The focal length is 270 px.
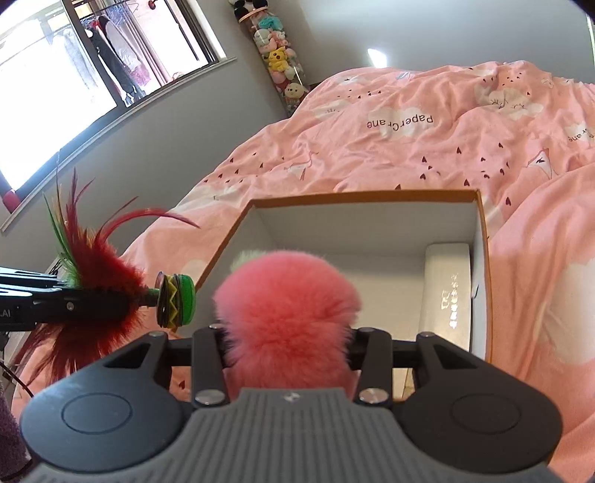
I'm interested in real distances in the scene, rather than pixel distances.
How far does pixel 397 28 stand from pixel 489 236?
196.9 centimetres

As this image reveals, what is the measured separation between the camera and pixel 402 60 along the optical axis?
159.6cm

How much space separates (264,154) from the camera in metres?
0.754

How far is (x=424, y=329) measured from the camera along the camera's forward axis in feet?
0.889

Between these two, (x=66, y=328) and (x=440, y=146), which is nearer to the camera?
(x=66, y=328)

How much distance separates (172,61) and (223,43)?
53.6cm

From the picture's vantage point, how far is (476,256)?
0.855 ft

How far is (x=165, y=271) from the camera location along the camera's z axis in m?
0.417

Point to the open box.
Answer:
(479, 260)

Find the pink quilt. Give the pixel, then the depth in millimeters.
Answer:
(409, 148), 548 millimeters

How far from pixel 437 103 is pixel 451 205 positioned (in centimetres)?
48.3

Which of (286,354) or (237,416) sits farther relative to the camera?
(286,354)

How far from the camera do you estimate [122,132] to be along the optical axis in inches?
49.32

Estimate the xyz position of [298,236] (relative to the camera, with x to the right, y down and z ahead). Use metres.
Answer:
(0.007, -0.021, 0.417)

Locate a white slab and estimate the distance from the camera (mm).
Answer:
[446, 290], 280 mm

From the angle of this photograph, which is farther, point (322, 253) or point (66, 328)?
point (322, 253)

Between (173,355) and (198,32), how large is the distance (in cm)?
236.5

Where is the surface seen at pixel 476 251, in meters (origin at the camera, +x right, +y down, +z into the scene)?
(0.204, 0.001, 0.262)

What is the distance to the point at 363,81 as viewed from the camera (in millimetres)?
992

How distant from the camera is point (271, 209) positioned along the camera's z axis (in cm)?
39.3
